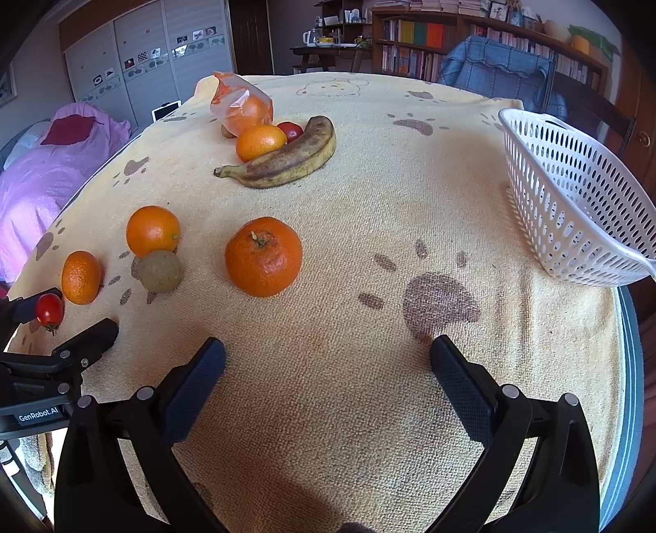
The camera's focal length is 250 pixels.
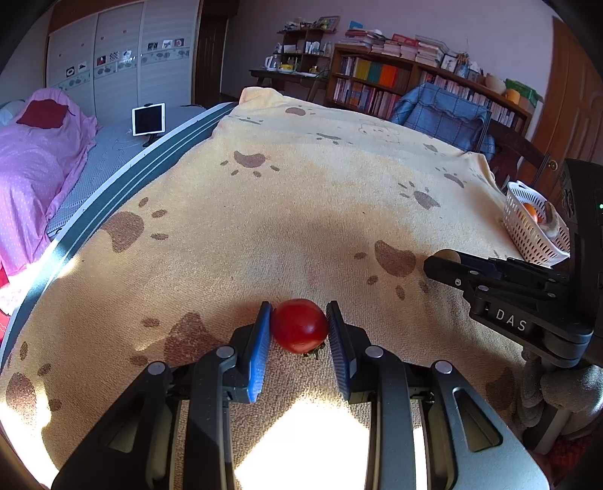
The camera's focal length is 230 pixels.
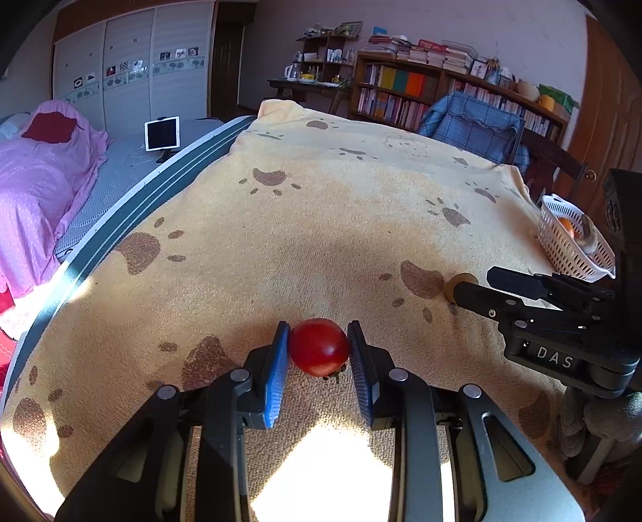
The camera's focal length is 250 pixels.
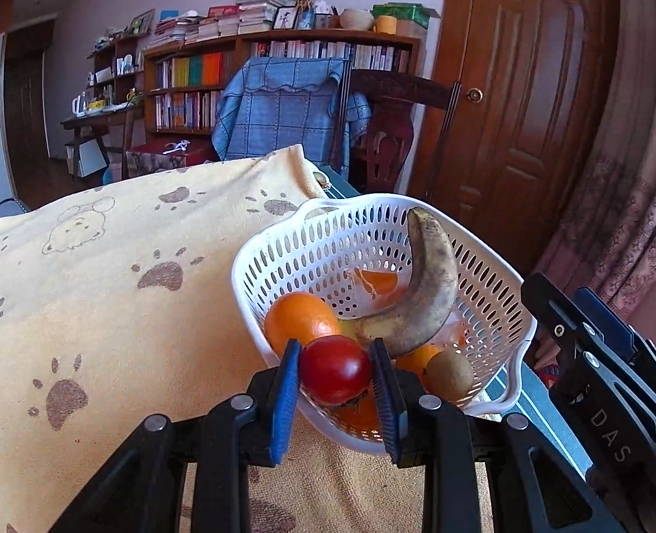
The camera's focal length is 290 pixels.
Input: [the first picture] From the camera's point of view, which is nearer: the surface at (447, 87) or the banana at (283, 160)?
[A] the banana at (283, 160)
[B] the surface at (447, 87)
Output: [A]
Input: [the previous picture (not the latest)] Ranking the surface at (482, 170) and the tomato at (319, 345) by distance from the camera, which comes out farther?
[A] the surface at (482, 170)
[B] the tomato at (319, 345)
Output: [A]
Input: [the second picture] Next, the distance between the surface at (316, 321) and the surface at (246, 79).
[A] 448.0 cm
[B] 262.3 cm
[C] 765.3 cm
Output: [A]
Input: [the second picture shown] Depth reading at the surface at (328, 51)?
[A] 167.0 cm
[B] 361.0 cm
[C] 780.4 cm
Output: [A]
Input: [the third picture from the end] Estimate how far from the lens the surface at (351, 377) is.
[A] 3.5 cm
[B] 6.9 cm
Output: [B]
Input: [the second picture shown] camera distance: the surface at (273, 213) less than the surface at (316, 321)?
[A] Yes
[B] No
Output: [B]
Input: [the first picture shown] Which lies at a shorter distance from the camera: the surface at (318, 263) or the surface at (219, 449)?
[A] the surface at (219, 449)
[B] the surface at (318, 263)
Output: [A]
